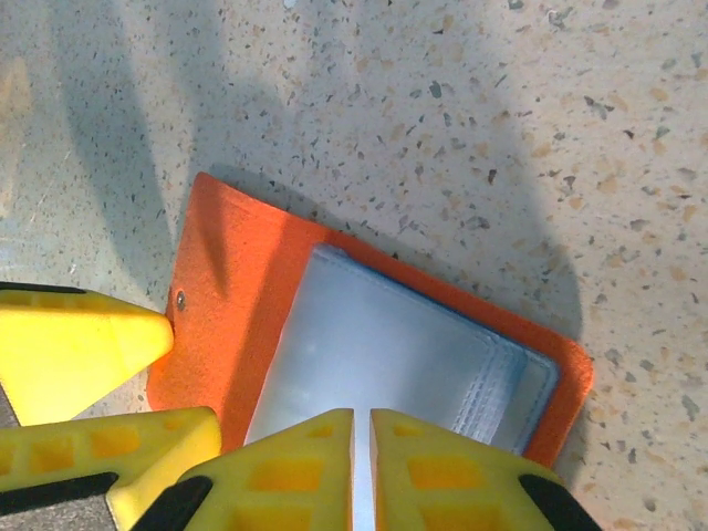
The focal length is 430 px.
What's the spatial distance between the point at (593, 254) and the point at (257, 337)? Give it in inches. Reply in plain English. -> In the real scene, the point at (593, 254) and the point at (257, 337) are separated by 4.1 in, point to point.
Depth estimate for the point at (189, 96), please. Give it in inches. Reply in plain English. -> The distance from the camera to the point at (189, 96) is 7.2 in.
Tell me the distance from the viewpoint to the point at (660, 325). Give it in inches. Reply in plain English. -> The estimated depth of the point at (660, 325) from the camera is 3.3 in.
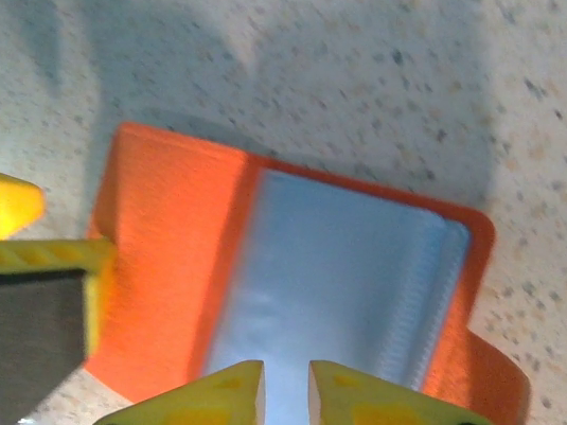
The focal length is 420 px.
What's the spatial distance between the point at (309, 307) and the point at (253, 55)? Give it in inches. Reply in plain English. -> In the real scene, the point at (309, 307) and the point at (253, 55) are separated by 3.8 in, point to point.
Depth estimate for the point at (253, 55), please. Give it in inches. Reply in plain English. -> The distance from the camera to the point at (253, 55) is 6.2 in.
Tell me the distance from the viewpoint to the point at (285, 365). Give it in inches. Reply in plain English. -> The estimated depth of the point at (285, 365) from the camera is 5.2 in.
